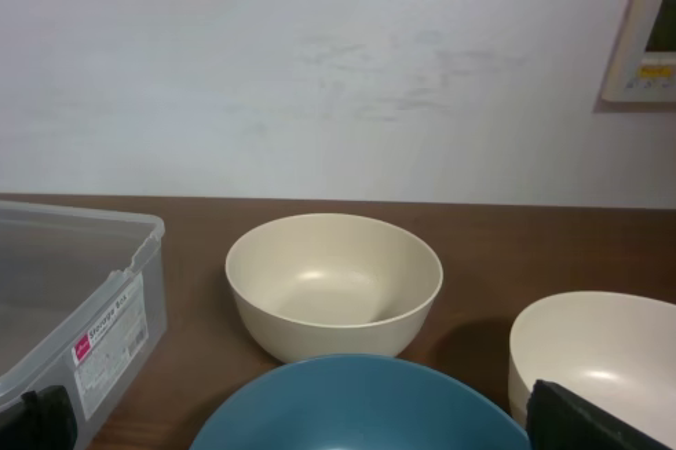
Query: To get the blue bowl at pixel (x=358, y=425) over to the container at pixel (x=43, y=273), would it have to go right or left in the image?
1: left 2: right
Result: 1
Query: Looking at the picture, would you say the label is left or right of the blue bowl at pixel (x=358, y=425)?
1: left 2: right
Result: 1
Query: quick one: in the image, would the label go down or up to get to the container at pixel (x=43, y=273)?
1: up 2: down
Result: 1
